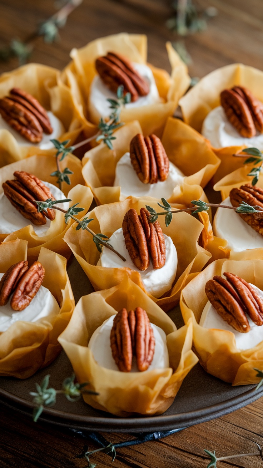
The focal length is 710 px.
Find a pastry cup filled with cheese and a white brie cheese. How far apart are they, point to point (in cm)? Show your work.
Pastry cup filled with cheese: pixel (151, 275), depth ~ 33.3 cm
White brie cheese: pixel (106, 353), depth ~ 30.9 cm
Offset in the image plane ~ 3.8 cm
Depth offset = 33.3 - 30.9 = 2.4 cm
Distance = sqrt(offset in the image plane**2 + depth offset**2) = sqrt(3.8**2 + 2.4**2) = 4.5 cm
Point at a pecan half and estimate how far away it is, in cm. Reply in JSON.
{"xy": [132, 340], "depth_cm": 30.3}
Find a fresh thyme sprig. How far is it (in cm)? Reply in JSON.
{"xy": [199, 209], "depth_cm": 33.4}
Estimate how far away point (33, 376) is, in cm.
32.7
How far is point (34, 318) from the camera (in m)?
0.319
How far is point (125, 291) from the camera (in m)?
0.329
